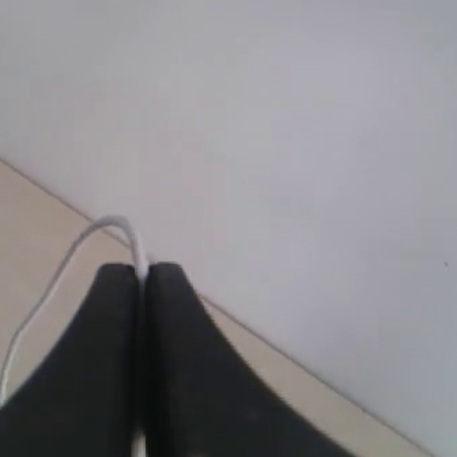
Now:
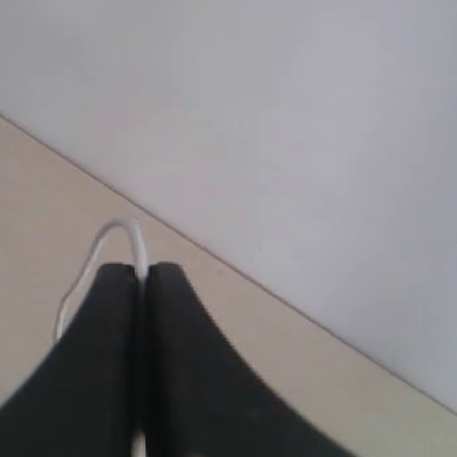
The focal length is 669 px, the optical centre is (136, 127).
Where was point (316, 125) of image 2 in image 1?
[297, 129]
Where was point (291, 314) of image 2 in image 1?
[256, 342]
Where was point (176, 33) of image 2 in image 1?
[147, 26]
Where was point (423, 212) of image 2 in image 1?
[411, 226]
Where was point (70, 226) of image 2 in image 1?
[14, 240]
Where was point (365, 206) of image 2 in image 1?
[346, 219]
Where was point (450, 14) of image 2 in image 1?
[455, 3]
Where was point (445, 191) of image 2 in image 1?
[436, 201]
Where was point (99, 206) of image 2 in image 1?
[48, 219]
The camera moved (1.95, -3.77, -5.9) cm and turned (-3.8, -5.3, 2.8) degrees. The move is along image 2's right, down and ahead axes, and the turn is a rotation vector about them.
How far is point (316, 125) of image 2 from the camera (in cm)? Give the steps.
Same point in image 1: (297, 129)
Lens distortion: small
Without the rotation = (297, 129) rotated by (3.8, 5.3, -2.8) degrees = (363, 74)
Disparity in y = 74 - 125 = -51 px
Pixels from centre = 74 - 127 = -53 px
Depth = (focal length · move down - pixels from centre · move ahead) / disparity = (669 · (-3.77) - (-53) · (-5.9)) / (-51) = (-2522.13 - 312.7) / (-51) = -2834.83 / (-51) = 55.6 cm
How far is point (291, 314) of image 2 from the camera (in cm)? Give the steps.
Same point in image 1: (256, 342)
Lens distortion: small
Without the rotation = (256, 342) rotated by (3.8, 5.3, -2.8) degrees = (328, 290)
Disparity in x = 328 - 291 = 37 px
Pixels from centre = 328 - 136 = 192 px
Depth = (focal length · move right - pixels from centre · move ahead) / disparity = (669 · 1.95 - 192 · (-5.9)) / 37 = (1304.55 - (-1132.8)) / 37 = 2437.35 / 37 = 65.9 cm
